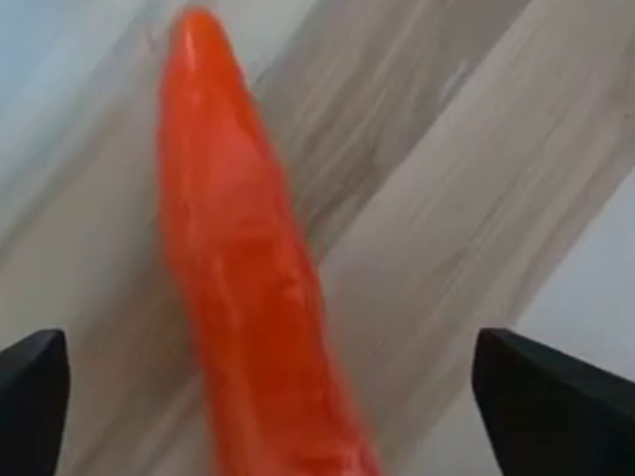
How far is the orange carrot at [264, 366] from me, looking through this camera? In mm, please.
Seen from the camera, the orange carrot at [264, 366] lies at a depth of 119 mm.
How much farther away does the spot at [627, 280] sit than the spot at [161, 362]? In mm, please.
The depth of the spot at [627, 280] minus the depth of the spot at [161, 362] comes out to 34 mm.
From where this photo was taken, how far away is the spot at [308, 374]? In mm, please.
Measured from the camera, the spot at [308, 374] is 122 mm away.
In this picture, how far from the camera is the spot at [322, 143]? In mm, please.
In this image, the depth of the spot at [322, 143] is roughly 138 mm.
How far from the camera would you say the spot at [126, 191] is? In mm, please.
The image puts the spot at [126, 191] at a depth of 126 mm.
